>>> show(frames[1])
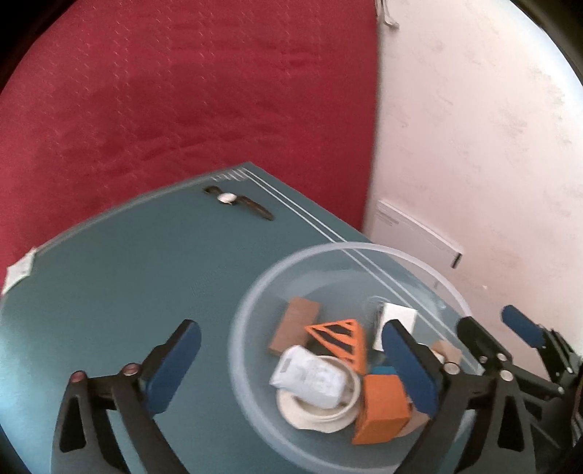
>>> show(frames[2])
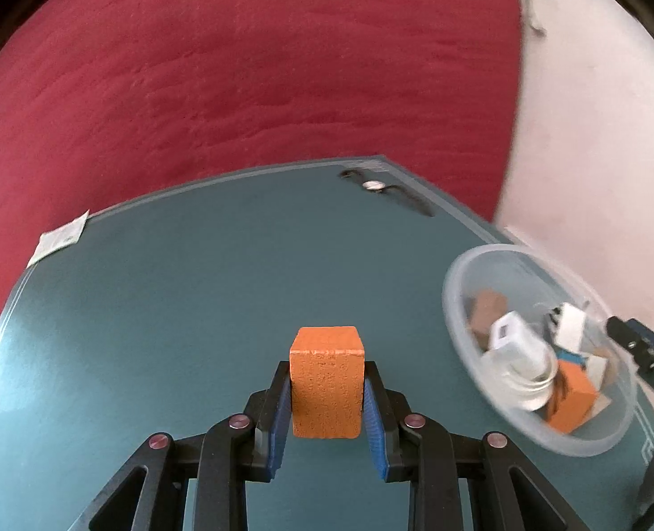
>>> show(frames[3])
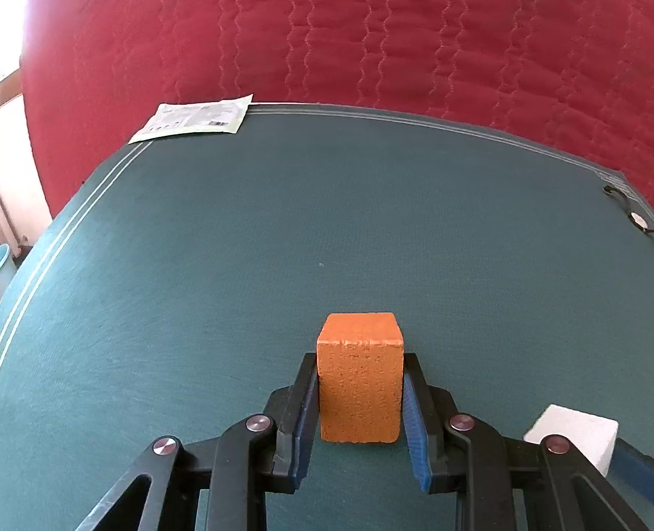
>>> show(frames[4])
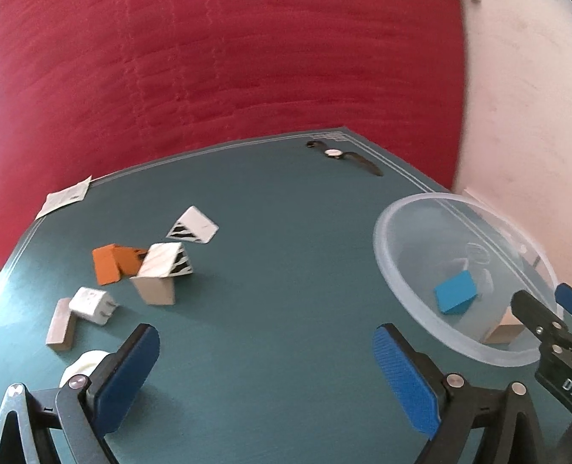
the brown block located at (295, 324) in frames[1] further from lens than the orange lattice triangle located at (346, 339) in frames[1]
Yes.
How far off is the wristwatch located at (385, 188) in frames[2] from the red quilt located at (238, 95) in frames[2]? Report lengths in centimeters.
roughly 31.7 centimeters
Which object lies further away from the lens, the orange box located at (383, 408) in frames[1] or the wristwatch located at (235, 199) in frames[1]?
Farther: the wristwatch
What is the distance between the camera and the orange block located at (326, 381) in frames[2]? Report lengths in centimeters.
9.9 centimeters from the camera.
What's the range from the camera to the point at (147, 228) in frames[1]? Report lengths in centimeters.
The point at (147, 228) in frames[1] sits about 32.3 centimeters away.
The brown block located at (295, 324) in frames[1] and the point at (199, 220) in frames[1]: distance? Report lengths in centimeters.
My estimate is 24.0 centimeters.
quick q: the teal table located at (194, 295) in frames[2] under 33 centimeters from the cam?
Yes.
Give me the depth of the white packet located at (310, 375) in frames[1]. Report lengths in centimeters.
Depth: 13.0 centimeters.
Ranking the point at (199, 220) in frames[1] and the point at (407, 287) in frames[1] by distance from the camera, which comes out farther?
The point at (199, 220) in frames[1] is deeper.
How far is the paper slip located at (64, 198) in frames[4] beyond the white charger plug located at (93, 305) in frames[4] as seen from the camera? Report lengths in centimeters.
By about 23.2 centimeters.
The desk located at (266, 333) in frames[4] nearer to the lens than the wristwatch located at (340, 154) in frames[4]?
Yes.
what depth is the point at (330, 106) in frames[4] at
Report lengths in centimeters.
About 58.4 centimeters.
